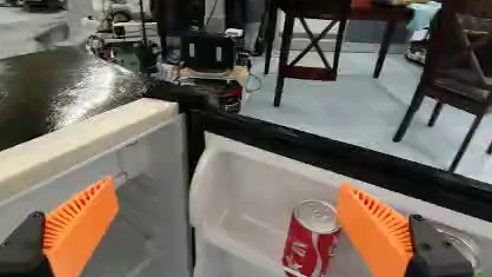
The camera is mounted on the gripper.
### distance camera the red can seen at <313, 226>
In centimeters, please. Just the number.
31.4

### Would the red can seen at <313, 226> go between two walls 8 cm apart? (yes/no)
yes

